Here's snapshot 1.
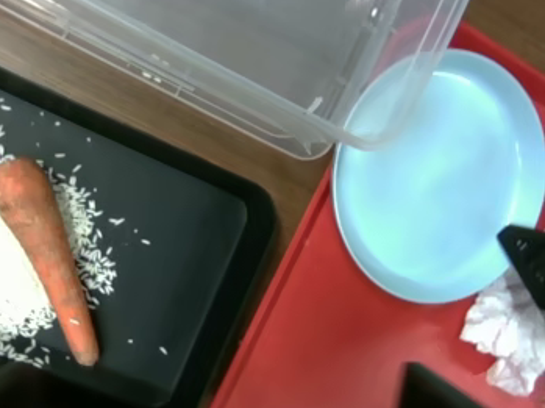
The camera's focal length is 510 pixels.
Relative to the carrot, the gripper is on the right.
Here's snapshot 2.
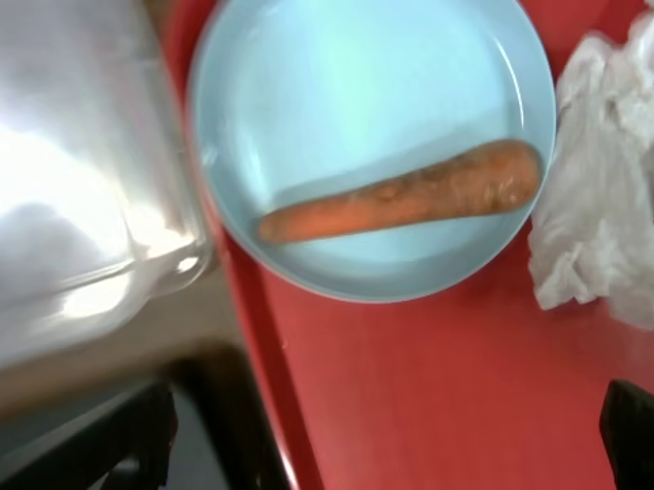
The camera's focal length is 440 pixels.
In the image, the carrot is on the right.
